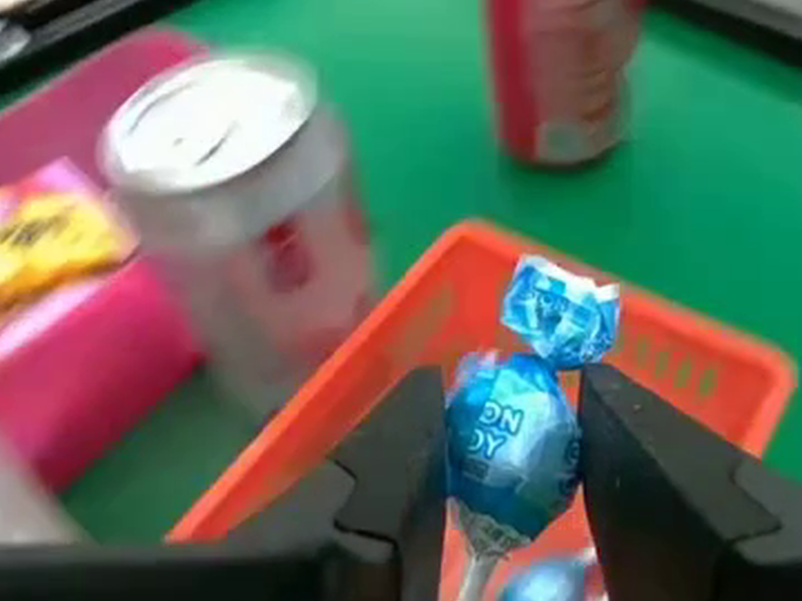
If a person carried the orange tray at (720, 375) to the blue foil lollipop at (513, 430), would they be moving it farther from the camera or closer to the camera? Closer.
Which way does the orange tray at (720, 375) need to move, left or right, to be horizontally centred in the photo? Left.
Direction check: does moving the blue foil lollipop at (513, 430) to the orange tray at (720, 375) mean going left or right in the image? Right.
